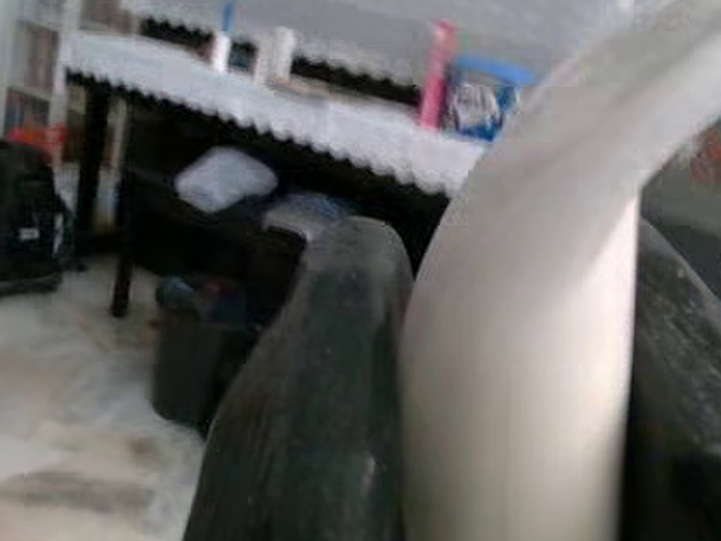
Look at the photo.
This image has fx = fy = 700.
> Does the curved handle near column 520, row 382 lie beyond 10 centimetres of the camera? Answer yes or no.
No
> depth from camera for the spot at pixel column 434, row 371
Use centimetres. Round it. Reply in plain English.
From the viewpoint of this photo, the spot at pixel column 434, row 371 is 7 centimetres away.
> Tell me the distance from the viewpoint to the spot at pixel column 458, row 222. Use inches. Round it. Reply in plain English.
The spot at pixel column 458, row 222 has a depth from the camera of 3 inches.
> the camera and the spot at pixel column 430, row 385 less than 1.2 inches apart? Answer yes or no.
No
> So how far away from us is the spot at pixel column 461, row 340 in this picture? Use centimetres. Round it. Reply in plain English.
The spot at pixel column 461, row 340 appears at a camera distance of 6 centimetres.
